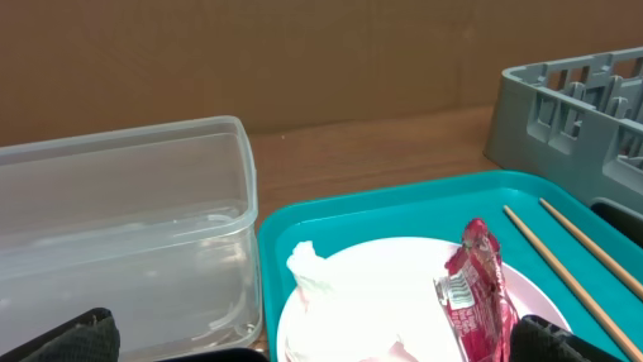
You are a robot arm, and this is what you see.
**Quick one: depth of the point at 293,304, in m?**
~0.291 m

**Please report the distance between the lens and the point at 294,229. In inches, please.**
~15.7 in

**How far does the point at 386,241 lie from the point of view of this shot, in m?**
~0.341 m

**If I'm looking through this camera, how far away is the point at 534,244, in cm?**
~35.4 cm

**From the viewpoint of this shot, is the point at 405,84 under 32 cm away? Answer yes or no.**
no

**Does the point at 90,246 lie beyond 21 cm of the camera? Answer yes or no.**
yes

